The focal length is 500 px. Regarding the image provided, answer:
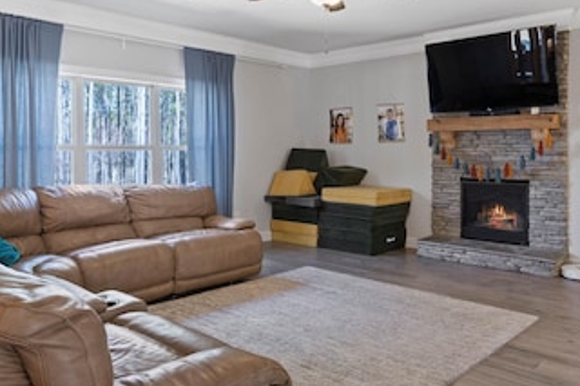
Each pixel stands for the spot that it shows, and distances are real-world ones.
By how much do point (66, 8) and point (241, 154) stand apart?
106 inches

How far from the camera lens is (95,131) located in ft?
17.4

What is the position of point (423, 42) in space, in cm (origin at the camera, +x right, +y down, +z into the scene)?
(166, -188, 610)

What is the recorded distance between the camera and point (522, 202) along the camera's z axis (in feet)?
18.1

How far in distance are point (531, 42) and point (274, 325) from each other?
3830 mm

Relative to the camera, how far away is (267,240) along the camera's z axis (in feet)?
22.6

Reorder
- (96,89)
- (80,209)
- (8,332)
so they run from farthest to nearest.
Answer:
(96,89) → (80,209) → (8,332)

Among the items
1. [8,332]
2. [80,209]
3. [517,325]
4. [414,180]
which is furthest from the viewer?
[414,180]

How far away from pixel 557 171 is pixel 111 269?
4.43 metres

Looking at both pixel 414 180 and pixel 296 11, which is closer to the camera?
pixel 296 11

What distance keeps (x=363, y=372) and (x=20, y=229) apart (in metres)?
2.86

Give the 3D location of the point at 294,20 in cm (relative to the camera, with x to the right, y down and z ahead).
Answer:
(6, -189, 537)

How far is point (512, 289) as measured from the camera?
452 cm

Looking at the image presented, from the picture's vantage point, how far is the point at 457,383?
9.12 ft

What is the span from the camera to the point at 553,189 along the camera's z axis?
5.25 meters

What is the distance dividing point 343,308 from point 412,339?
74cm

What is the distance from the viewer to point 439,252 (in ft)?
18.7

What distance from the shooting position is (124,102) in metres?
5.50

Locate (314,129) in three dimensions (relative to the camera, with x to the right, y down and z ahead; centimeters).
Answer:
(37, -96, 744)

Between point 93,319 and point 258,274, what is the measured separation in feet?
12.5

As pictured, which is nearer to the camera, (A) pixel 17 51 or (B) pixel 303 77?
(A) pixel 17 51

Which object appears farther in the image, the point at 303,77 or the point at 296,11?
the point at 303,77

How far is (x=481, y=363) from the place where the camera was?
3.02m
